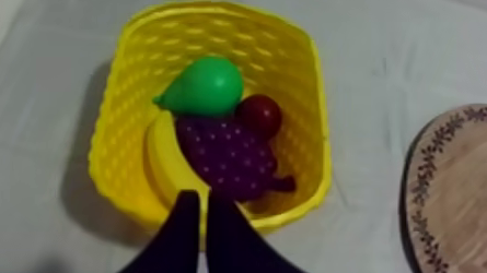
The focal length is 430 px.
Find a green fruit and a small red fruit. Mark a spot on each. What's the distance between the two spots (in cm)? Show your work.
Green fruit: at (203, 93), depth ≈ 43.2 cm
Small red fruit: at (258, 115), depth ≈ 42.4 cm
Offset across the image ≈ 6.0 cm
Depth offset = 43.2 − 42.4 = 0.8 cm
Straight-line distance = √(offset across the image² + depth offset²) = √(6.0² + 0.8²) = 6.1 cm
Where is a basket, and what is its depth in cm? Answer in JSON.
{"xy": [182, 31], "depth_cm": 44.2}
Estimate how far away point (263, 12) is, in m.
0.422
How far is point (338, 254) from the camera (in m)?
0.369
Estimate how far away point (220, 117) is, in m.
0.425
